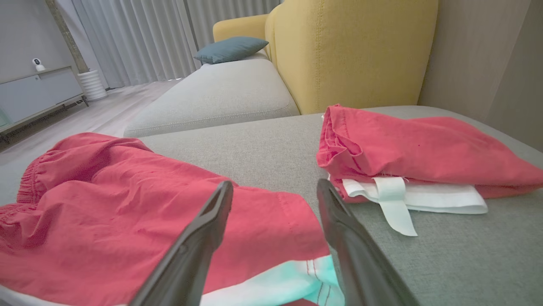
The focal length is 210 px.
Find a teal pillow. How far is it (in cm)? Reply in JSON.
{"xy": [229, 50], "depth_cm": 151.9}
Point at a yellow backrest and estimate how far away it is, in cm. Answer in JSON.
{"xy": [348, 50], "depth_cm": 47.7}
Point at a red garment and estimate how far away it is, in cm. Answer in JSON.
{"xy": [112, 198], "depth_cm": 20.6}
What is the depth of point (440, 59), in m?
0.490
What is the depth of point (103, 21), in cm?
298.7
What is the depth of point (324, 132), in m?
0.271
